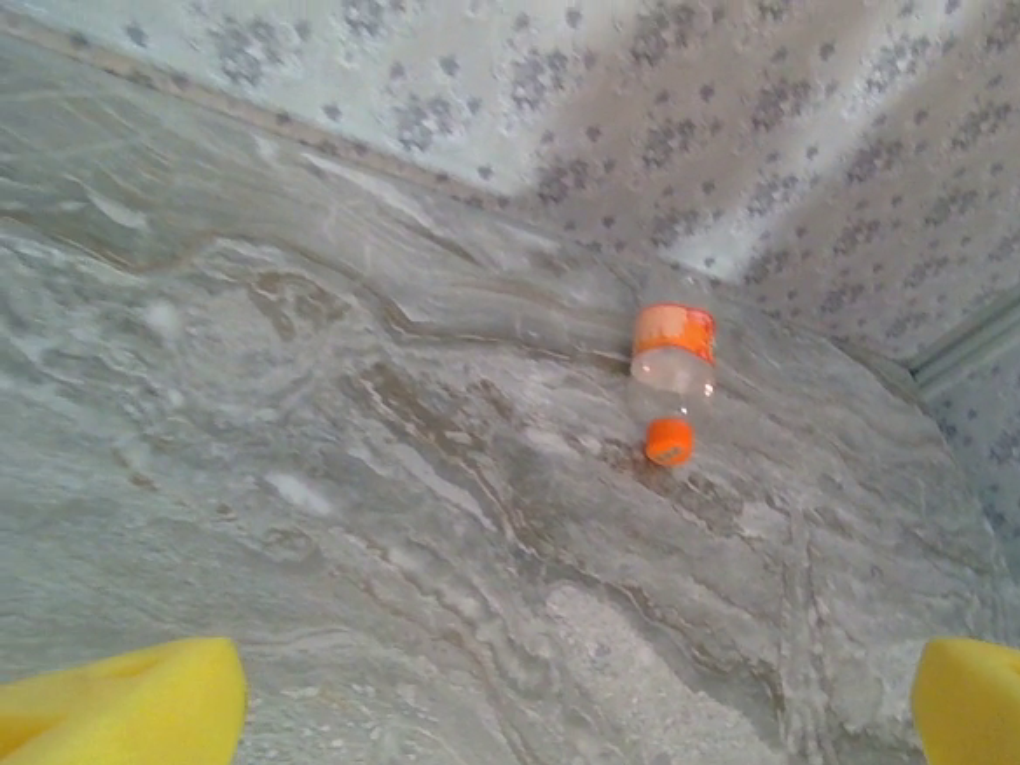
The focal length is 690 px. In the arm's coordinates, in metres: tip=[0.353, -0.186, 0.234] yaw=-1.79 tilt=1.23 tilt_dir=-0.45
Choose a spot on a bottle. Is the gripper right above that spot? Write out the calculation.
Bottle: pixel (673, 371)
Spot straight below the gripper: below the picture
Error right in the picture ≈ 0.180 m
Error up in the picture ≈ 0.293 m
Picture right, in the arm's axes = (cos(yaw), sin(yaw)) = (cos(-1.79), sin(-1.79)) = (-0.217, -0.976)
Picture up, in the arm's axes = (-sin(yaw), cos(yaw)) = (0.976, -0.217)
Move = error right · picture right + error up · picture up = 0.180 · (-0.217, -0.976) + 0.293 · (0.976, -0.217) = (0.247, -0.239) m
Goal = tip + move = (0.353, -0.186) + (0.247, -0.239) = (0.600, -0.425) m
Distance to move = √(0.247² + (-0.239)²) = 0.344 m
Lined up (within 0.02 m)? 0.344 ≥ 0.02, so no
